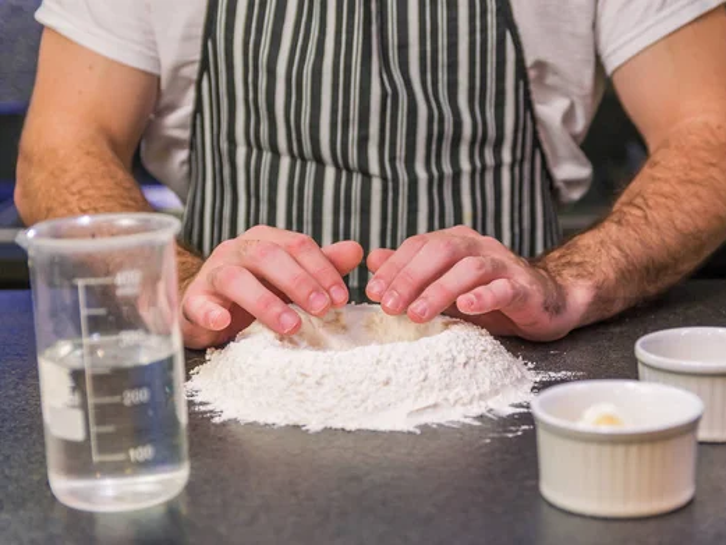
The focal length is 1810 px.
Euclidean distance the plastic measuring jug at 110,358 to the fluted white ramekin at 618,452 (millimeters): 263
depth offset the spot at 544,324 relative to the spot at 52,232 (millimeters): 256
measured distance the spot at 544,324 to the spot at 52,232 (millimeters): 381
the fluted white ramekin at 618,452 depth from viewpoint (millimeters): 908
